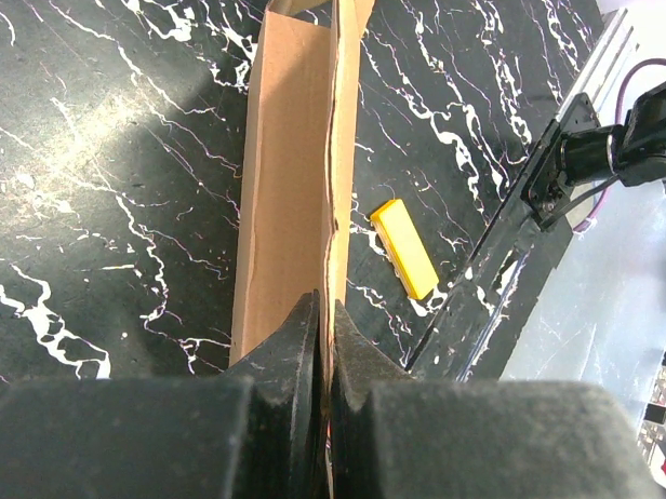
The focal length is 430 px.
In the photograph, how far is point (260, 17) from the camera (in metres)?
0.30

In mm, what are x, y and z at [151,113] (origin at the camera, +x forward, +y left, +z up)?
(262, 113, 84)

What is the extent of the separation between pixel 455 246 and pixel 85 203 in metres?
0.32

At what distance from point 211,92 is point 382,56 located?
16.3 cm

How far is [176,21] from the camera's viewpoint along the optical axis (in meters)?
0.27

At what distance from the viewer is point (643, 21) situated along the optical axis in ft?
2.06

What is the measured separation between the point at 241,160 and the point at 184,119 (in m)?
0.04

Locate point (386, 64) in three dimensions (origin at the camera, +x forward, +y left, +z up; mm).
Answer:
(371, -47, 162)

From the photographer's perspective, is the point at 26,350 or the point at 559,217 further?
the point at 559,217

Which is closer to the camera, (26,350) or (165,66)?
(26,350)

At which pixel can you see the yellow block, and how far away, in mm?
(405, 248), 365 mm

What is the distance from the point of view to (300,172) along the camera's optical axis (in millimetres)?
205

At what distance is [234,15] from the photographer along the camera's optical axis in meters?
0.29

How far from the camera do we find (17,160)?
0.732ft

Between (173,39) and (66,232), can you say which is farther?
(173,39)

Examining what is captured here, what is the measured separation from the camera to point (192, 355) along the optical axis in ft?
0.90

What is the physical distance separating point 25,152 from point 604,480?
278 millimetres

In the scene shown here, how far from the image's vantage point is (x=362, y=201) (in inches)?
13.99
